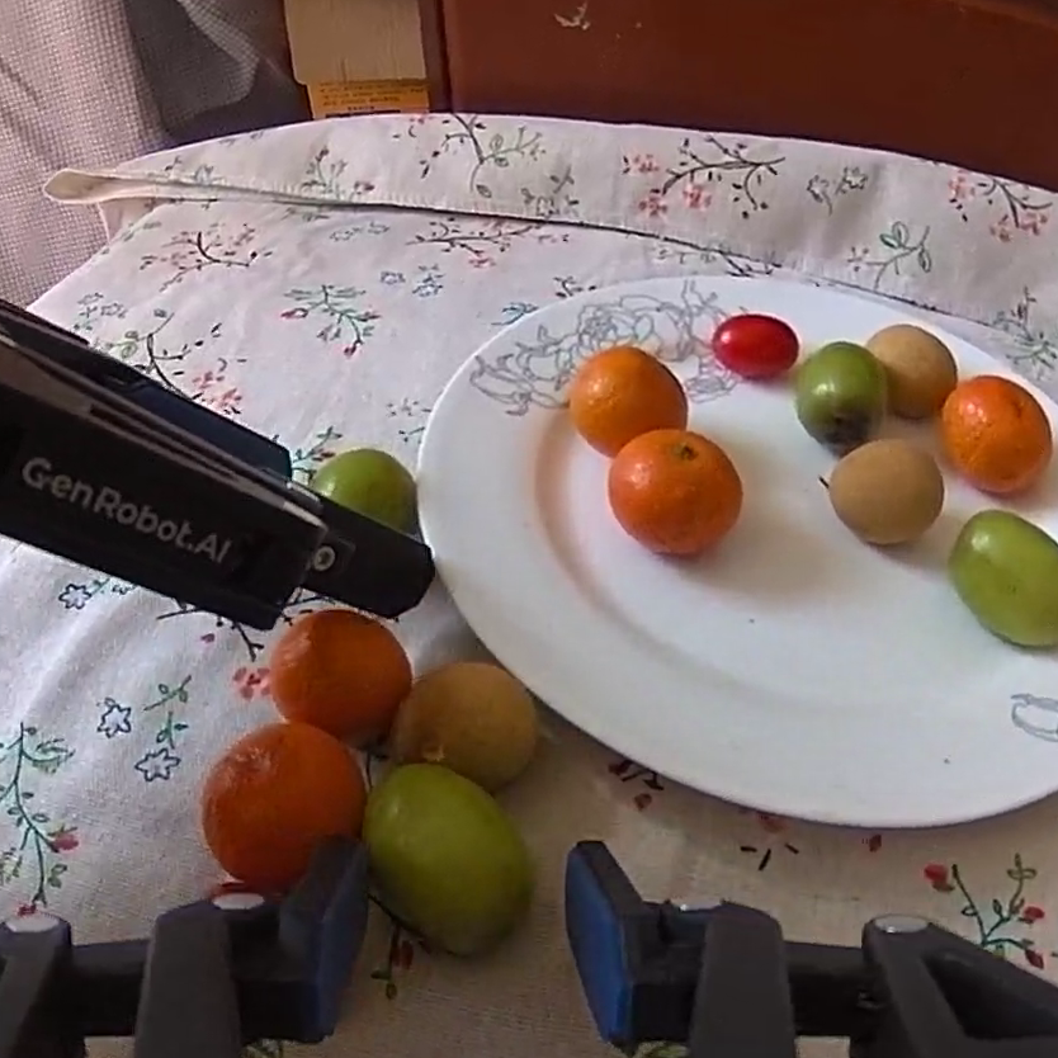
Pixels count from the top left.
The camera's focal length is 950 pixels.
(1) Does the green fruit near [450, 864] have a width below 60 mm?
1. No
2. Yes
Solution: 2.
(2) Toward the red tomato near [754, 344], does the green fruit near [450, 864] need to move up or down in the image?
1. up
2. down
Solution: 1.
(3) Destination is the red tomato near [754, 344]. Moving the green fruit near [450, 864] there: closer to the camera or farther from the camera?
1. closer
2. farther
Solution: 2.
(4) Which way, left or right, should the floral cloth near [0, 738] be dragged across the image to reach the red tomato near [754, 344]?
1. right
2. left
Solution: 1.
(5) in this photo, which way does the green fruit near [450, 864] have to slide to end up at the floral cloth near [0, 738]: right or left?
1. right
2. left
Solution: 2.
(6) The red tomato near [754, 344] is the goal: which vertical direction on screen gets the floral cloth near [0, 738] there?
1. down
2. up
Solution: 2.
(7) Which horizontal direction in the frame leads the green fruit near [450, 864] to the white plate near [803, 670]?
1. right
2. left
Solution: 1.
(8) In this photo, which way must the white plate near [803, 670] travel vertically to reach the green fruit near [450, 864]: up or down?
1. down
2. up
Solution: 1.
